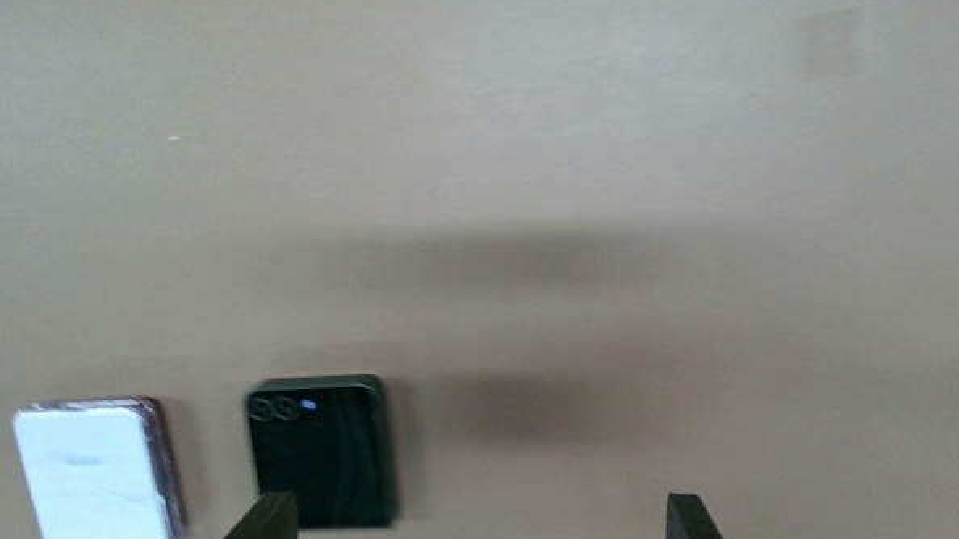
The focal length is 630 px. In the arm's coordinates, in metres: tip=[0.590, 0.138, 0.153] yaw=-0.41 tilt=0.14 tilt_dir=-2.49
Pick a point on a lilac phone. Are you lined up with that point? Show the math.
Lilac phone: pixel (99, 480)
Going straight down, the gripper lands at: (523, 327)
Gap right in the image ≈ -0.228 m
Gap up in the image ≈ -0.080 m
Image right, in the arm's axes = (cos(yaw), sin(yaw)) = (cos(-0.41), sin(-0.41)) = (0.917, -0.399)
Image up, in the arm's axes = (-sin(yaw), cos(yaw)) = (0.399, 0.917)
Move = gap right × image right + gap up × image up = -0.228 × (0.917, -0.399) + (-0.080) × (0.399, 0.917) = (-0.241, 0.018) m
New position = tip + move = (0.590, 0.138) + (-0.241, 0.018) = (0.349, 0.156) m
Distance to move = √((-0.241)² + 0.018²) = 0.242 m
Lined up (within 0.02 m)? 0.242 ≥ 0.02, so no
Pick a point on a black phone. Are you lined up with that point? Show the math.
Black phone: pixel (318, 449)
Going straight down, the gripper lands at: (523, 327)
Gap right in the image ≈ -0.107 m
Gap up in the image ≈ -0.063 m
Image right, in the arm's axes = (cos(yaw), sin(yaw)) = (cos(-0.41), sin(-0.41)) = (0.917, -0.399)
Image up, in the arm's axes = (-sin(yaw), cos(yaw)) = (0.399, 0.917)
Move = gap right × image right + gap up × image up = -0.107 × (0.917, -0.399) + (-0.063) × (0.399, 0.917) = (-0.123, -0.015) m
New position = tip + move = (0.590, 0.138) + (-0.123, -0.015) = (0.467, 0.123) m
Distance to move = √((-0.123)² + (-0.015)²) = 0.124 m
Lined up (within 0.02 m)? 0.124 ≥ 0.02, so no
